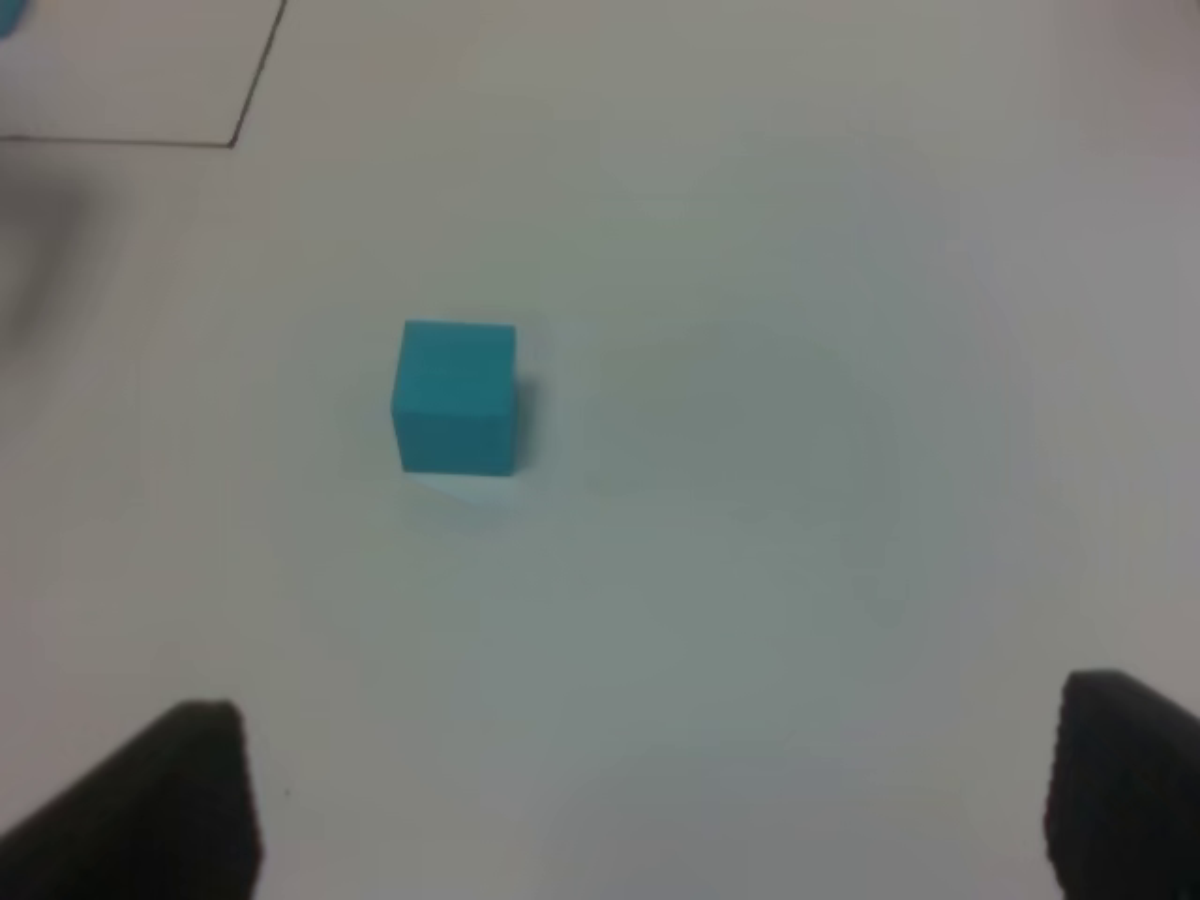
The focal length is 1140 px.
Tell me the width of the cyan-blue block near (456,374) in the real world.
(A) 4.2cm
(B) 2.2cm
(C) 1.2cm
(A) 4.2cm
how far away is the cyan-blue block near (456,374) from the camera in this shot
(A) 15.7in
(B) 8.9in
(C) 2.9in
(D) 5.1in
(A) 15.7in
